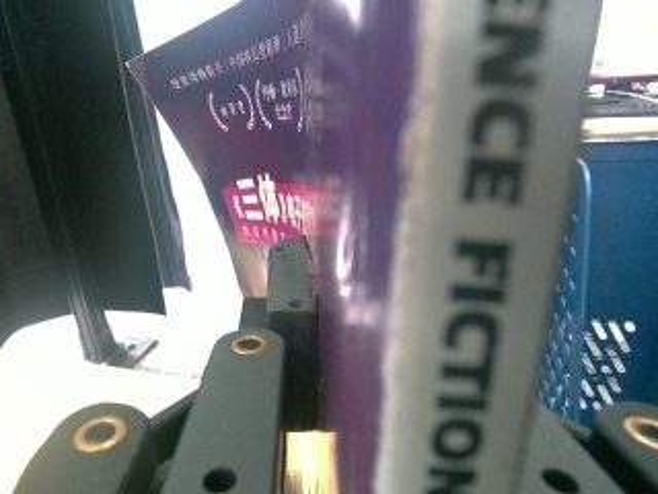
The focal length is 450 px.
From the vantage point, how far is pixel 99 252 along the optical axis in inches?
57.54

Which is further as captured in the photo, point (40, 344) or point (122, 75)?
point (40, 344)

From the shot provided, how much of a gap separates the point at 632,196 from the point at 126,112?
1.33m

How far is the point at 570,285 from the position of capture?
0.904 feet

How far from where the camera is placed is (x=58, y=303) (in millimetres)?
1495

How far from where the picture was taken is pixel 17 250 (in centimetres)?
136.6

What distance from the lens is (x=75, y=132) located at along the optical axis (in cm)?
130.8

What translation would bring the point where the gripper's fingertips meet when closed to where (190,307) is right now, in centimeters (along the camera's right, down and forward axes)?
(-61.2, 26.1, 181.0)

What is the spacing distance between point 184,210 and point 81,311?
1.980 feet

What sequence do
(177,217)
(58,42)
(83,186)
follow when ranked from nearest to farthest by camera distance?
(58,42) → (83,186) → (177,217)

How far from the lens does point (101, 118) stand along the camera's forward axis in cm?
129.8

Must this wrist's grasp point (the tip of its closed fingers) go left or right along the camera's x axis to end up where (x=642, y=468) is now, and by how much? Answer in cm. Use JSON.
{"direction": "right", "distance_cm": 3.9}

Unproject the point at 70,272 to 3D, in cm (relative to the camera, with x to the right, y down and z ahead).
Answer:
(-87.9, 8.8, 144.2)

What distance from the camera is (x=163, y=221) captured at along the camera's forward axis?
1.86m

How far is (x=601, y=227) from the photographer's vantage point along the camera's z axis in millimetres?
329

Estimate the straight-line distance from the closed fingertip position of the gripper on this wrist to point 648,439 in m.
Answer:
0.07

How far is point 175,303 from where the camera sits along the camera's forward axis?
1968mm

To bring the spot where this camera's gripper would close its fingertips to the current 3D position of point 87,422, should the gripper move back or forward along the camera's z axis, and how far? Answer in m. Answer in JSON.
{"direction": "back", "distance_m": 0.056}

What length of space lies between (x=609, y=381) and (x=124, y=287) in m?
1.48

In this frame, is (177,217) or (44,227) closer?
(44,227)

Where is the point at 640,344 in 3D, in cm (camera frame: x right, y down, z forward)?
(23.3, 7.4, 35.9)

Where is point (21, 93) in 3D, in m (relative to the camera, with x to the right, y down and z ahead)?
(-0.899, -0.449, 1.221)

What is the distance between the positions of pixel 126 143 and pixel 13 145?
14.00 inches

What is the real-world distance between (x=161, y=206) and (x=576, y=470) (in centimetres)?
193.2

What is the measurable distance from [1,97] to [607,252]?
1561mm

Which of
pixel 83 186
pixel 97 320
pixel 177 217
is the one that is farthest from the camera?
pixel 177 217

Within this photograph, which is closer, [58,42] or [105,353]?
[58,42]
